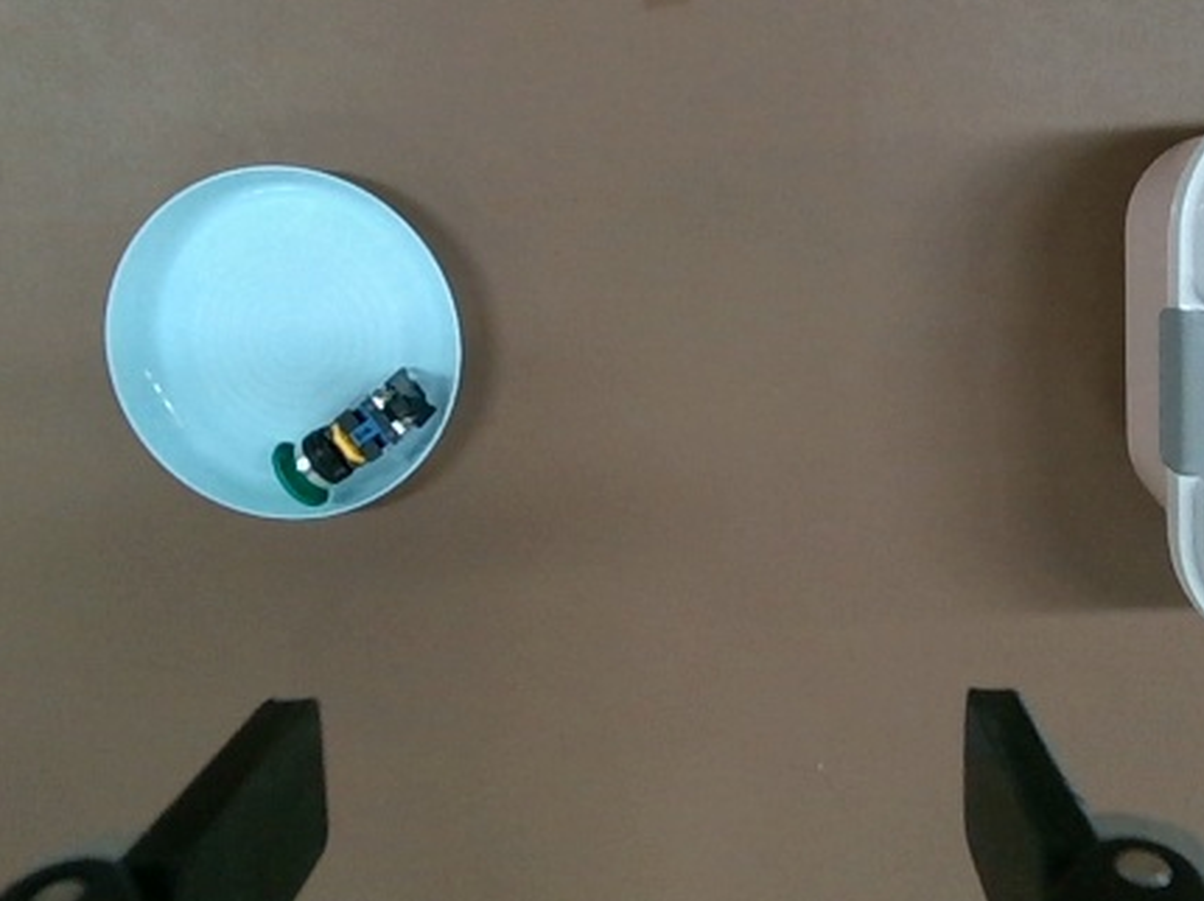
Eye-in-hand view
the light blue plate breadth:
18.4 cm
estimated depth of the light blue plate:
56.9 cm
